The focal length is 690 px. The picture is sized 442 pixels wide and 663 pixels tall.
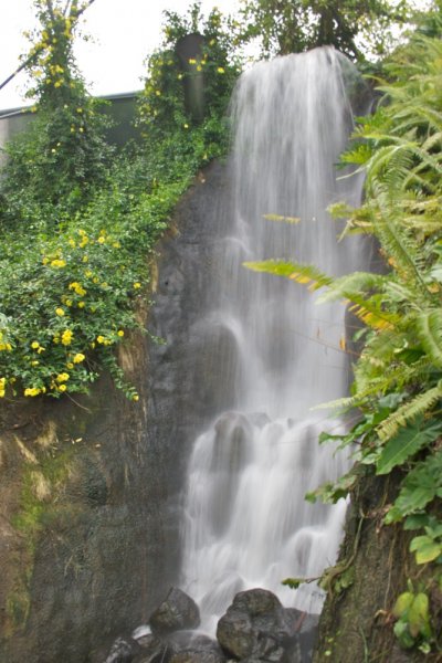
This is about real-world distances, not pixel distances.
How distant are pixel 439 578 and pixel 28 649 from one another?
3771mm

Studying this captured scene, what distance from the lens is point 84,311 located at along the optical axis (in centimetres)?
652

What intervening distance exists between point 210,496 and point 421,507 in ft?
13.9

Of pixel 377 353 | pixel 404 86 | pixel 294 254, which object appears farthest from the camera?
pixel 294 254

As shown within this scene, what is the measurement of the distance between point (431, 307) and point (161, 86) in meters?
8.36

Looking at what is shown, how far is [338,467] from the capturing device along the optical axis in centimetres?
627

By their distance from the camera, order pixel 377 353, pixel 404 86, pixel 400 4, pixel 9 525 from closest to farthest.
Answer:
pixel 377 353
pixel 9 525
pixel 404 86
pixel 400 4

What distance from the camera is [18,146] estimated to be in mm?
10945

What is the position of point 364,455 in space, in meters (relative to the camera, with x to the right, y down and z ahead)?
(0.68, 0.59, 3.27)

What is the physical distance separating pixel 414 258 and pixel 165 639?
4.01 m

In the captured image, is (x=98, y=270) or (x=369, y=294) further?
(x=98, y=270)

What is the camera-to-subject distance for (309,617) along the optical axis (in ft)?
17.3

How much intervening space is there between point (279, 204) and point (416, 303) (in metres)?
6.20

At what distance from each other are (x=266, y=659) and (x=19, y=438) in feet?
8.60

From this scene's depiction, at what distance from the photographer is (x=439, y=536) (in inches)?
106

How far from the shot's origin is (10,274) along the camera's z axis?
6617mm

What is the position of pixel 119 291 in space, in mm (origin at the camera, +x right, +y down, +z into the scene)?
(-1000, -399, 6852)

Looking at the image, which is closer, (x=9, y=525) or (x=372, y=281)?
(x=372, y=281)

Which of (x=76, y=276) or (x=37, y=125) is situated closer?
(x=76, y=276)

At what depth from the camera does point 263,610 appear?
5.16m

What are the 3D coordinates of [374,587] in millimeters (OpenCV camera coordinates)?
(675, 1128, 3057)

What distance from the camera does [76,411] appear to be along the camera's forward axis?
20.4 ft

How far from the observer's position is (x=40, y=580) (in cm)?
545
